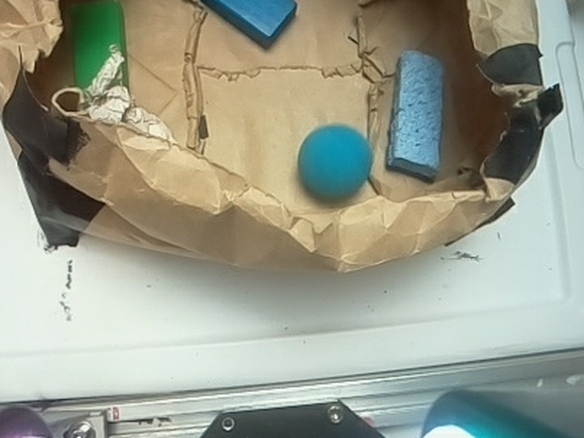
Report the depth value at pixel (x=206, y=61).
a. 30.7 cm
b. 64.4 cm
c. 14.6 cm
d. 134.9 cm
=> a. 30.7 cm
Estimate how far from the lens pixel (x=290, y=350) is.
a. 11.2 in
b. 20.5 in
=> a. 11.2 in
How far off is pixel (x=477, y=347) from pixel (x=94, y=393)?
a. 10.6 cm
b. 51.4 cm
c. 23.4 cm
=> c. 23.4 cm
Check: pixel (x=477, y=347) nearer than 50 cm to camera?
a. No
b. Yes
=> b. Yes
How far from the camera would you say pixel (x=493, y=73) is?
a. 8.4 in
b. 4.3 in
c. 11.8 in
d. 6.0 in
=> a. 8.4 in
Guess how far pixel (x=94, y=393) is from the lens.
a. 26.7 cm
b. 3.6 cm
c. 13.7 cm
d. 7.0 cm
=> a. 26.7 cm
